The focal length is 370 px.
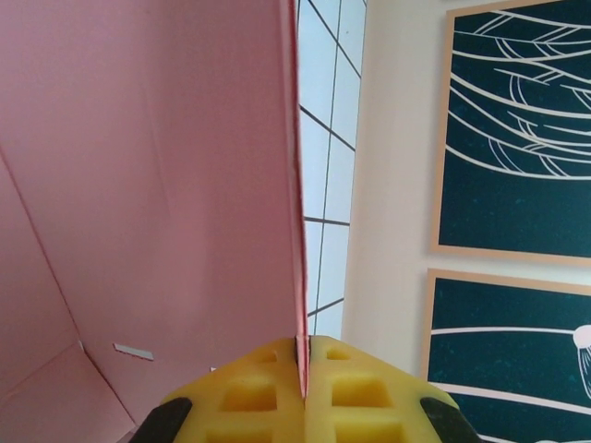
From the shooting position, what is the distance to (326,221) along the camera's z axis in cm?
41.1

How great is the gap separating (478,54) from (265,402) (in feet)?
1.756

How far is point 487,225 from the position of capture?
1.504 feet

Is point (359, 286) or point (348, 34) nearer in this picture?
point (348, 34)

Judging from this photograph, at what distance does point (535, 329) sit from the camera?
433 mm

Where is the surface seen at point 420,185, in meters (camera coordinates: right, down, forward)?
(0.170, -0.055, 0.493)

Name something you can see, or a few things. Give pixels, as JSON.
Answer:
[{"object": "pink panel", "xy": [148, 185]}]

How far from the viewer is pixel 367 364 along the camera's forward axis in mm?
75

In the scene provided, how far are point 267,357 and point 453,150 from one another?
47.0cm

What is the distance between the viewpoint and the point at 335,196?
0.432 meters

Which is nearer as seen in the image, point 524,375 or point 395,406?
point 395,406

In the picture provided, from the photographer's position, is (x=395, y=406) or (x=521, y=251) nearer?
(x=395, y=406)

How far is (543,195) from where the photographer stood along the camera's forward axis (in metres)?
0.435

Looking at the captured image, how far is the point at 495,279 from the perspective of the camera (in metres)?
0.452

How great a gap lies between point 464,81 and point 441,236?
206 millimetres

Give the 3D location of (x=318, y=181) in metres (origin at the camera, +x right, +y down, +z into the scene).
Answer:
(0.024, -0.046, 0.381)

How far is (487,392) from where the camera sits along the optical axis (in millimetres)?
451

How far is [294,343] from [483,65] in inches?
20.08
